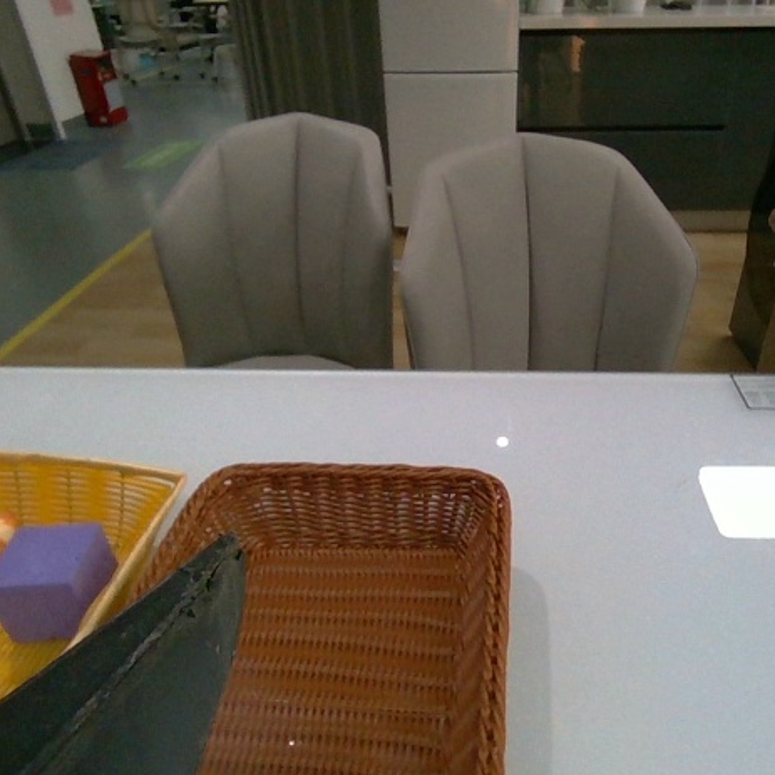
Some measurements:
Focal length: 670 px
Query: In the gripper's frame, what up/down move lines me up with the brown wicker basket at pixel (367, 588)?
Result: 302 mm down
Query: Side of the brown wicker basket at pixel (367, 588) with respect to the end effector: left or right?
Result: Left
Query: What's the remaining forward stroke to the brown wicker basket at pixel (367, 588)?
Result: ~296 mm
